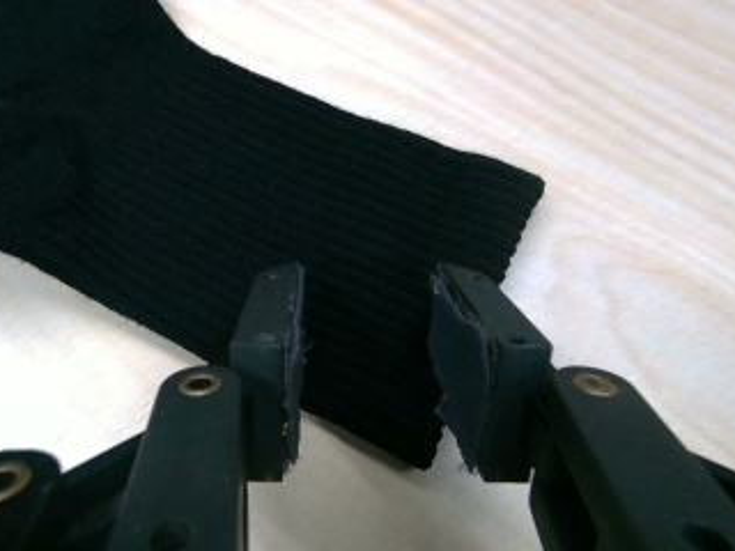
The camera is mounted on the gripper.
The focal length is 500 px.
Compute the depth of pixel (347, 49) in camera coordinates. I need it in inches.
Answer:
Depth: 5.7 in.
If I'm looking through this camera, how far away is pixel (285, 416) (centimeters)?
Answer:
7.1 cm from the camera.
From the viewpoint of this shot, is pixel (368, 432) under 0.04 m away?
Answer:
No
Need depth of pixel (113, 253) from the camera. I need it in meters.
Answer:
0.100 m from the camera.
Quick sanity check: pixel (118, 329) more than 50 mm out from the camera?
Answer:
Yes
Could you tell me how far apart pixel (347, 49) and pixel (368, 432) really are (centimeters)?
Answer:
About 10.7 cm.
